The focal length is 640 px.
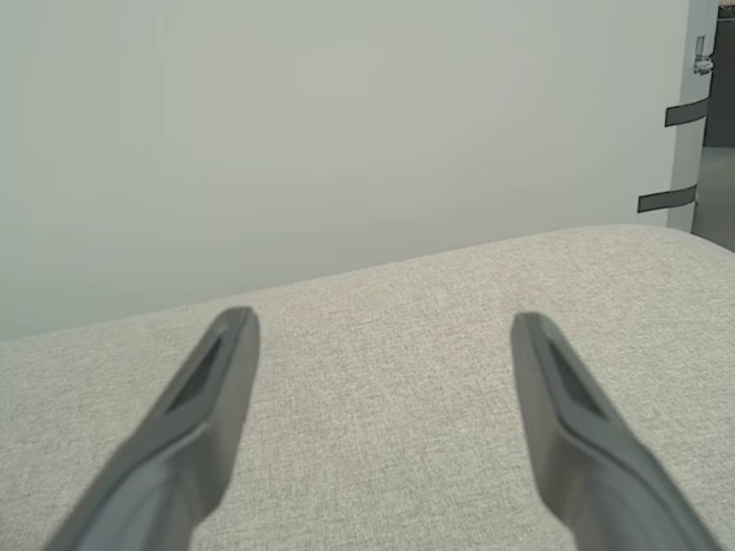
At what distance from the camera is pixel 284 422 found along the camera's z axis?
307 millimetres

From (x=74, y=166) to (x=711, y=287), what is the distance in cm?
50.8

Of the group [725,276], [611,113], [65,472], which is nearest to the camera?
[65,472]

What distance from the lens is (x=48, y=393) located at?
34.7 cm

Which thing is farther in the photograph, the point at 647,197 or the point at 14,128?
the point at 647,197

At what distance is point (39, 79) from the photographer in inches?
20.53

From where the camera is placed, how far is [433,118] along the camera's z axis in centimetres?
57.1

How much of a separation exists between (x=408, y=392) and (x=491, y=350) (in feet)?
0.178

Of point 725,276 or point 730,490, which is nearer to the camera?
point 730,490

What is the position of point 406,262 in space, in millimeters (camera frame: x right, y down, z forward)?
(27, -9, 449)

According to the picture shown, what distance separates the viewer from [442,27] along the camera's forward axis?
53.5cm

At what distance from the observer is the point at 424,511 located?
25.2 cm

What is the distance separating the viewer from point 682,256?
1.379 feet

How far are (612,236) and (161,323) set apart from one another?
315mm

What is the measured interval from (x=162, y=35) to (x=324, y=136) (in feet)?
0.516

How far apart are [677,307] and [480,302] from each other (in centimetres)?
11.1

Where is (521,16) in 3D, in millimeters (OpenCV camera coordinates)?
(131, -220, 538)

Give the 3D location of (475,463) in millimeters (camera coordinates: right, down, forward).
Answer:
(45, 80, 271)

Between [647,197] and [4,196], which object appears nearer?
[4,196]

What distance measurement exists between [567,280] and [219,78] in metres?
0.332

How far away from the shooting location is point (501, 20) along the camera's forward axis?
0.538 m

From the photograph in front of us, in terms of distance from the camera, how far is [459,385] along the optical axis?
317 mm

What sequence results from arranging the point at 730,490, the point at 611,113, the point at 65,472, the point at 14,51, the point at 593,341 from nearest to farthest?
the point at 730,490 → the point at 65,472 → the point at 593,341 → the point at 14,51 → the point at 611,113
